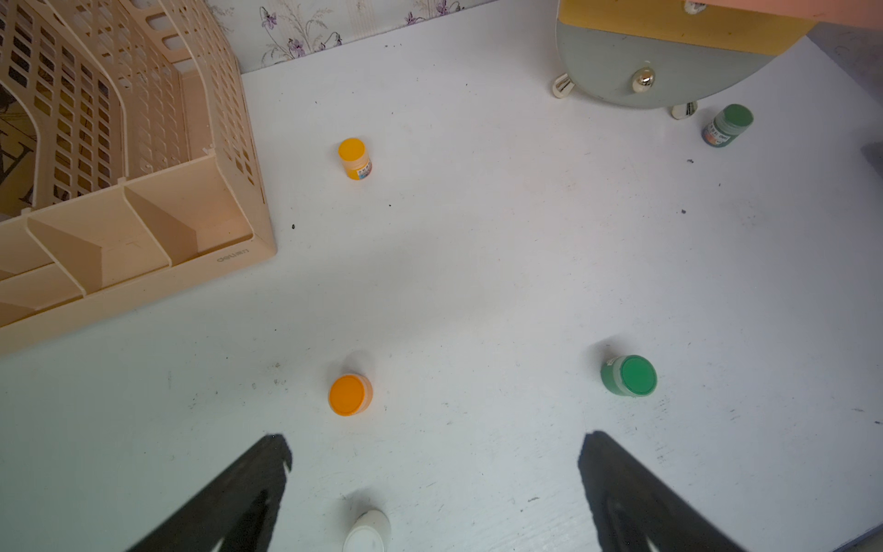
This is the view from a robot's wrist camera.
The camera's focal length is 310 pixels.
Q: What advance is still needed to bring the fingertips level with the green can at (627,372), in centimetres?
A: 14.4
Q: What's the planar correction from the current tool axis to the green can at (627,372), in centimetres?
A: right: 16.9, down: 11.0
